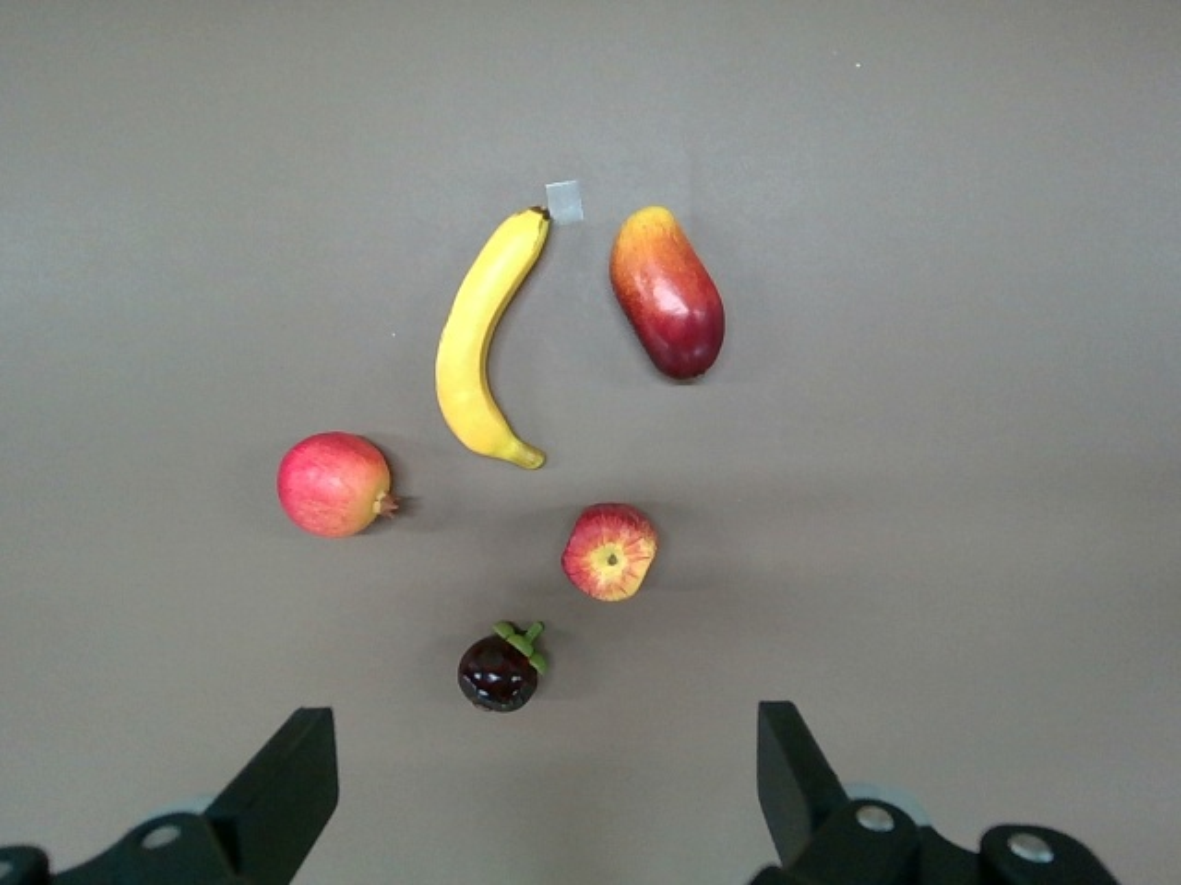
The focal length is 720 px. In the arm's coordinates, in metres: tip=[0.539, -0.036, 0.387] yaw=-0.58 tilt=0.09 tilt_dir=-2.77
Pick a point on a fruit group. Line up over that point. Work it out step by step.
Fruit group: at (661, 284)
Going straight down, the gripper lands at: (610, 447)
Offset right in the image ≈ 0.038 m
Offset up in the image ≈ 0.118 m
Image right, in the arm's axes = (cos(yaw), sin(yaw)) = (cos(-0.58), sin(-0.58)) = (0.836, -0.548)
Image up, in the arm's axes = (-sin(yaw), cos(yaw)) = (0.548, 0.836)
Move = offset right × image right + offset up × image up = 0.038 × (0.836, -0.548) + 0.118 × (0.548, 0.836) = (0.096, 0.078) m
New position = tip + move = (0.539, -0.036) + (0.096, 0.078) = (0.635, 0.042) m
Distance to move = √(0.096² + 0.078²) = 0.124 m
Lined up already (within 0.02 m)? 0.124 ≥ 0.02, so no
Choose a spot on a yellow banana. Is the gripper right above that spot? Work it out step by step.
Yellow banana: at (506, 259)
Going straight down, the gripper lands at: (610, 447)
Offset right in the image ≈ -0.070 m
Offset up in the image ≈ 0.140 m
Image right, in the arm's axes = (cos(yaw), sin(yaw)) = (cos(-0.58), sin(-0.58)) = (0.836, -0.548)
Image up, in the arm's axes = (-sin(yaw), cos(yaw)) = (0.548, 0.836)
Move = offset right × image right + offset up × image up = -0.070 × (0.836, -0.548) + 0.140 × (0.548, 0.836) = (0.018, 0.155) m
New position = tip + move = (0.539, -0.036) + (0.018, 0.155) = (0.557, 0.119) m
Distance to move = √(0.018² + 0.155²) = 0.156 m
Lined up (within 0.02 m)? 0.156 ≥ 0.02, so no
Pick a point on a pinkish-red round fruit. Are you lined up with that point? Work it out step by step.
Pinkish-red round fruit: at (334, 480)
Going straight down, the gripper lands at: (610, 447)
Offset right in the image ≈ -0.191 m
Offset up in the image ≈ -0.010 m
Image right, in the arm's axes = (cos(yaw), sin(yaw)) = (cos(-0.58), sin(-0.58)) = (0.836, -0.548)
Image up, in the arm's axes = (-sin(yaw), cos(yaw)) = (0.548, 0.836)
Move = offset right × image right + offset up × image up = -0.191 × (0.836, -0.548) + (-0.010) × (0.548, 0.836) = (-0.165, 0.096) m
New position = tip + move = (0.539, -0.036) + (-0.165, 0.096) = (0.374, 0.060) m
Distance to move = √((-0.165)² + 0.096²) = 0.191 m
Lined up (within 0.02 m)? 0.191 ≥ 0.02, so no
